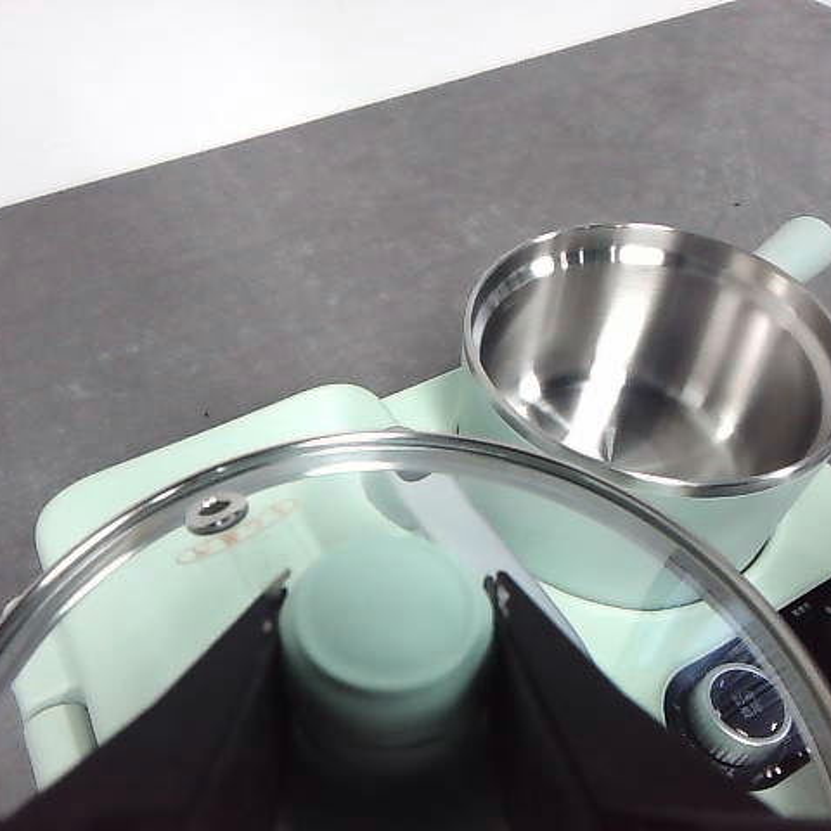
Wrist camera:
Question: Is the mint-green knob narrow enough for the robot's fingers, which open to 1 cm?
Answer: no

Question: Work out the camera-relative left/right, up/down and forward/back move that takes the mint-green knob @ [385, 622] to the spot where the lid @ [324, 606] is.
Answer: 0.8 cm to the left; 0.2 cm up; 0.2 cm forward

